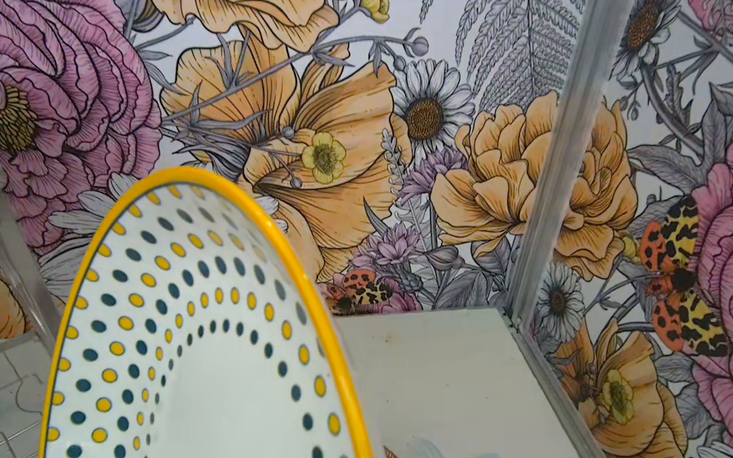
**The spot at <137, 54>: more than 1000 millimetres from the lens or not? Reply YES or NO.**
NO

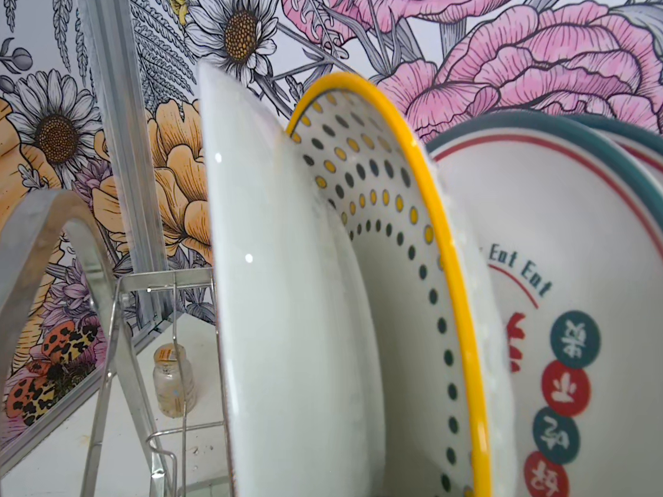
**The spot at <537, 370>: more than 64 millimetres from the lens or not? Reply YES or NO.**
YES

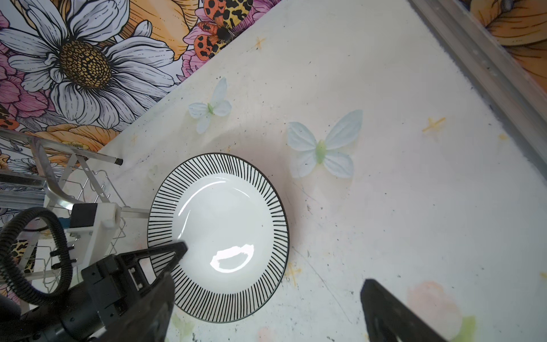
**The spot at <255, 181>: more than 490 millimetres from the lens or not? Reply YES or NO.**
NO

